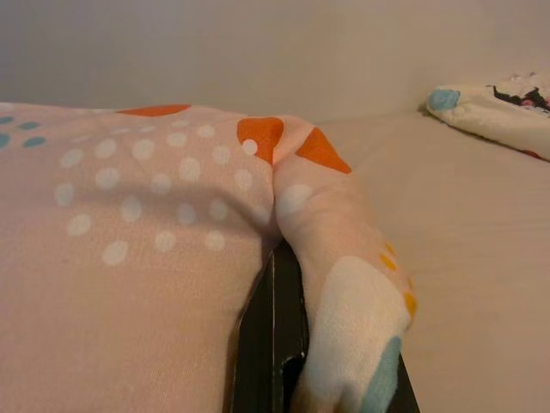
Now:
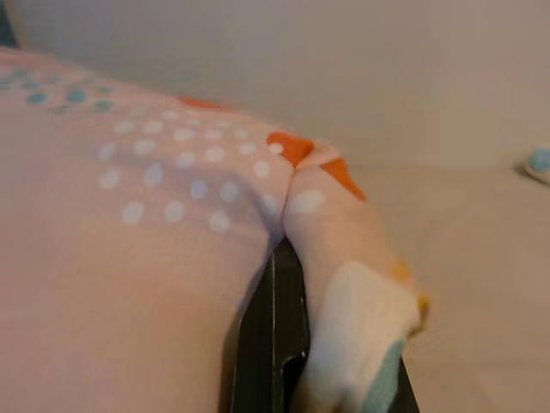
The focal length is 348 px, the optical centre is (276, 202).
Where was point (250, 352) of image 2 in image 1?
on the gripper
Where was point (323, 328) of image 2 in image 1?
moved
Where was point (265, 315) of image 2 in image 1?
on the gripper
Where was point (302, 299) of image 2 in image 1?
on the gripper
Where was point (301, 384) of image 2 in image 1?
on the gripper
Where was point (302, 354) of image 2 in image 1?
on the gripper
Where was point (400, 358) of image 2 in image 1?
on the gripper
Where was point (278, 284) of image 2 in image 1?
on the gripper
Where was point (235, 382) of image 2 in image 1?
on the gripper
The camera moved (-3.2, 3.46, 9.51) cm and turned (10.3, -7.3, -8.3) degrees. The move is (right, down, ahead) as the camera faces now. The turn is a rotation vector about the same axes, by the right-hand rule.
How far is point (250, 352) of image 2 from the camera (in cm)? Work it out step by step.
Same point in image 1: it moves with the camera, so can't triangulate
Estimated depth ≈ 6.4 cm
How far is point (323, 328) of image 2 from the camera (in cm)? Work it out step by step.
Same point in image 1: it moved, so can't triangulate
Estimated depth ≈ 6.4 cm
